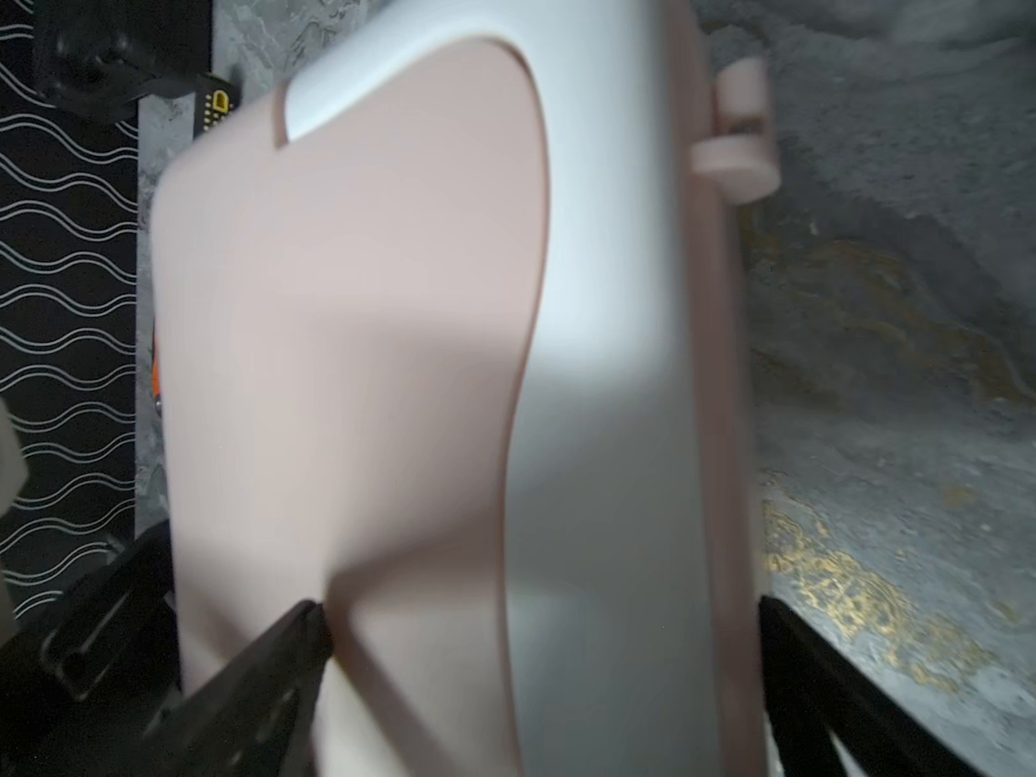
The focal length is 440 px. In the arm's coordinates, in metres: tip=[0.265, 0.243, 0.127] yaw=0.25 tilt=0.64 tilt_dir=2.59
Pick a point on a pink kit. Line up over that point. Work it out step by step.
Pink kit: pixel (348, 304)
Where the gripper would land: (549, 628)
Gap right in the picture ≈ -0.028 m
Gap up in the picture ≈ 0.064 m
Picture right, in the arm's axes = (cos(yaw), sin(yaw)) = (cos(0.25), sin(0.25)) = (0.969, 0.247)
Picture up, in the arm's axes = (-sin(yaw), cos(yaw)) = (-0.247, 0.969)
Move = gap right · picture right + gap up · picture up = -0.028 · (0.969, 0.247) + 0.064 · (-0.247, 0.969) = (-0.043, 0.055) m
Goal = tip + move = (0.265, 0.243) + (-0.043, 0.055) = (0.222, 0.298) m
Length of the move = √((-0.043)² + 0.055²) = 0.070 m
Lined up to begin with (within 0.02 m)? 0.070 ≥ 0.02, so no
